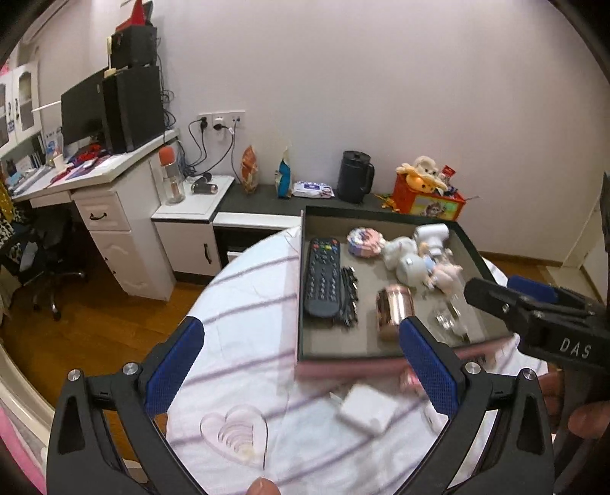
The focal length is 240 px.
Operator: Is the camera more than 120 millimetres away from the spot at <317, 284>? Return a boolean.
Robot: True
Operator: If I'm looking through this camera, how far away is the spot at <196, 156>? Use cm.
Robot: 108.5 centimetres.
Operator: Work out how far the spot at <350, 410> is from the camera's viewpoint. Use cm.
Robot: 17.4 centimetres.
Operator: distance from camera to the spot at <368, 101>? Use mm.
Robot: 879 millimetres.
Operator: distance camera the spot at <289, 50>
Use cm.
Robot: 73.9 centimetres.
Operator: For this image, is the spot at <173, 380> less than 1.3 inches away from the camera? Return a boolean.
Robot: False
